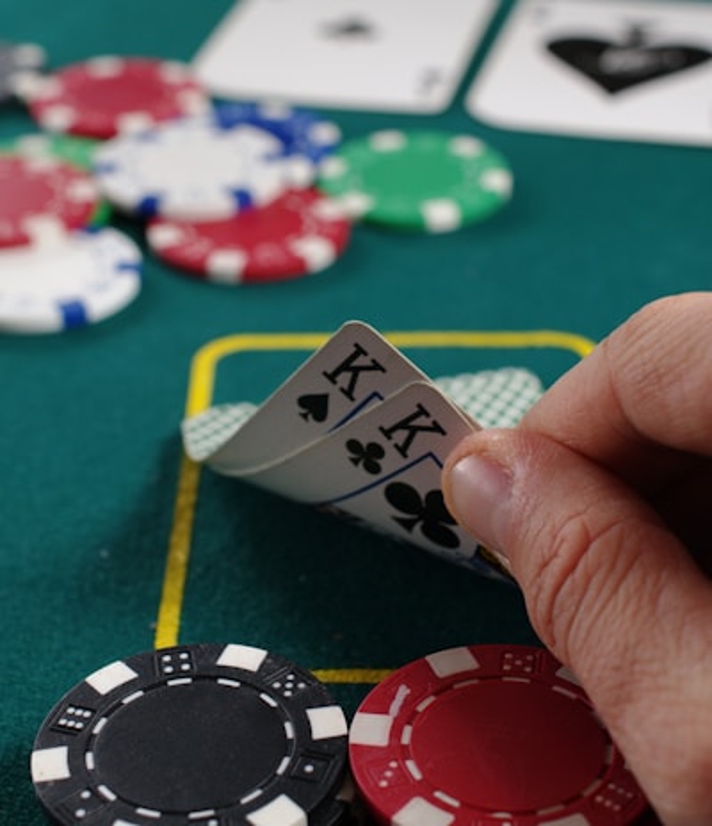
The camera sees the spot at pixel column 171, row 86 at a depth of 468 millimeters.
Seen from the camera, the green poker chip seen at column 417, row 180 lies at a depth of 432 millimeters.
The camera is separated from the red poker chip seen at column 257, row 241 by 410 millimeters.
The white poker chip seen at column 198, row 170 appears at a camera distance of 426 millimeters.
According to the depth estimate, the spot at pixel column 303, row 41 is 502 millimeters from the camera.
